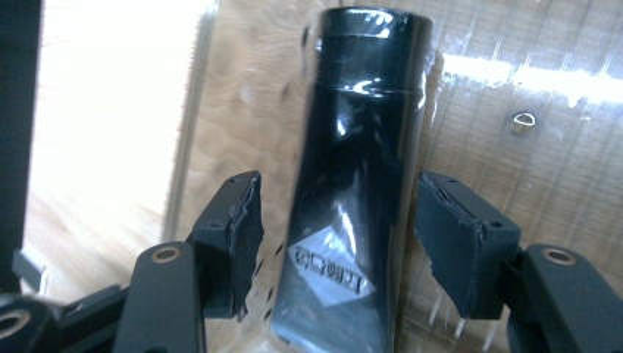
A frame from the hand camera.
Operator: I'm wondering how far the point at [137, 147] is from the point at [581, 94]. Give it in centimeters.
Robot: about 22.6 cm
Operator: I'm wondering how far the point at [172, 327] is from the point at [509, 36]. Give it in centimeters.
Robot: about 13.1 cm
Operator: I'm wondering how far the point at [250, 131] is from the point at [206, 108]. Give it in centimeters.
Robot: about 3.3 cm
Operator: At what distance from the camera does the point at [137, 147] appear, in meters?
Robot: about 0.206 m
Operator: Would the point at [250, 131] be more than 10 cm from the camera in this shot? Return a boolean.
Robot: true
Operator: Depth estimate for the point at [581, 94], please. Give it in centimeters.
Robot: about 10.3 cm
